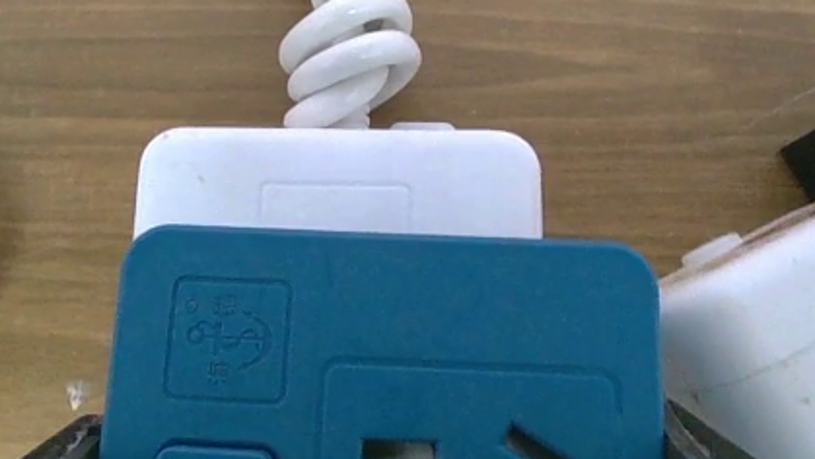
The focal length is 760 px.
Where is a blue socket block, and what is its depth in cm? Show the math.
Pixel: (374, 423)
Opposite edges: (102, 440), (662, 440)
Apparent size = 662 - 102 = 560 px
Physical size ~ 6.0 cm
Distance = focal length * physical size / apparent size = 760 * 6.0 / 560 = 8.1 cm
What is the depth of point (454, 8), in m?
0.185
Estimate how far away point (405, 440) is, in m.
0.081
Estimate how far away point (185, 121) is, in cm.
18.1
